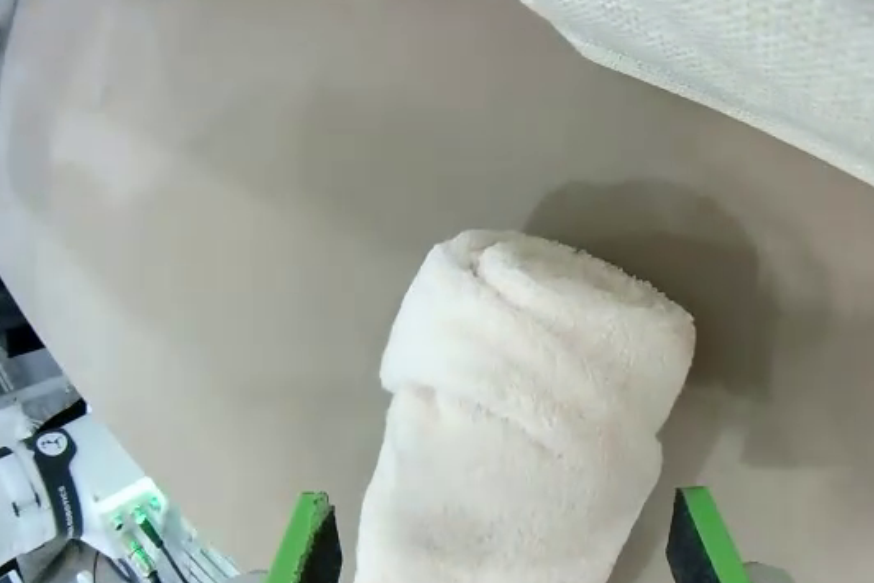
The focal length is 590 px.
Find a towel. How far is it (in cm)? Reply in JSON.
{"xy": [529, 462], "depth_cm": 12.8}
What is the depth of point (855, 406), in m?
0.153
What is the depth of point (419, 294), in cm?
13.5
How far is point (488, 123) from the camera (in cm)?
18.7
